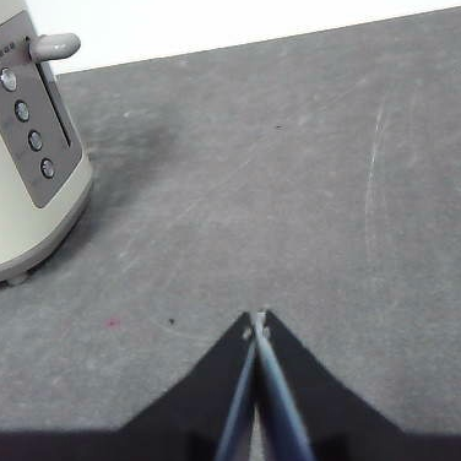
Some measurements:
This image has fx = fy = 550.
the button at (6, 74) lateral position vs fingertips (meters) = 0.153 to the left
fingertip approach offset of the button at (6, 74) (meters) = 0.243
